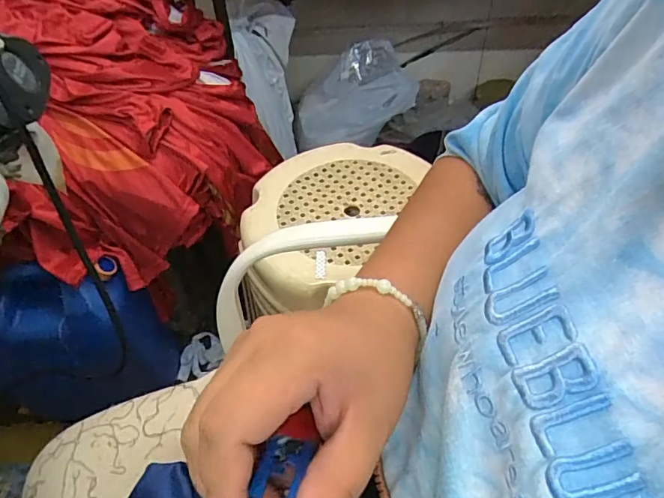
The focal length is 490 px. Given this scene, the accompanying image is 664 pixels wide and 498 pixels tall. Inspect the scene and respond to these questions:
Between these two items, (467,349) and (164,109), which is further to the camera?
(164,109)

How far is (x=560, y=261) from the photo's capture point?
0.18 metres

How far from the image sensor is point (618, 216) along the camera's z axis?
0.17 m

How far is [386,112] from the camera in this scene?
4.884 ft

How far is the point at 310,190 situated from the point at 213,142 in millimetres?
228

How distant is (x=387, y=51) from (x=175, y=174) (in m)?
0.86

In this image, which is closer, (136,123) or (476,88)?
(136,123)

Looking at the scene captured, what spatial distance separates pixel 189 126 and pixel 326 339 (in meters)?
0.71

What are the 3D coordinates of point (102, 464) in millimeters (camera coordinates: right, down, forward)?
(-206, 193, 440)

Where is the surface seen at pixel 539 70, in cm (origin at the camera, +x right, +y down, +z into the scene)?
(12.1, -10.4, 28.6)

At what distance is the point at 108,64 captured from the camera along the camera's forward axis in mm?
808

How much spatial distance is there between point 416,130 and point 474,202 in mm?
1346

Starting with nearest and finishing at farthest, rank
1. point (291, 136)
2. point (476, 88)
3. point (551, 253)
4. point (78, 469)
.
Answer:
point (551, 253) < point (78, 469) < point (291, 136) < point (476, 88)

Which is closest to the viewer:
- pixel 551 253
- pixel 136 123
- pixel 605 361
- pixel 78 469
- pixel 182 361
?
pixel 605 361

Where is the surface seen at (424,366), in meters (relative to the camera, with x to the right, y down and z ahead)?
(0.046, 0.058, 0.242)

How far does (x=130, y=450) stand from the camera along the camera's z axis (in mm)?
435

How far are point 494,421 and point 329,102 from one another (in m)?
1.37

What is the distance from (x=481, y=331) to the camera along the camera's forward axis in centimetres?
19.4

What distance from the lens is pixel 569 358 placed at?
16.8 cm

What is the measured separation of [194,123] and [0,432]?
2.569 feet

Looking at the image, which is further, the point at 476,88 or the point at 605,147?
the point at 476,88

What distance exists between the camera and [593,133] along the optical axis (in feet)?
0.64

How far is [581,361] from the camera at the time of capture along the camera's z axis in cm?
16.6
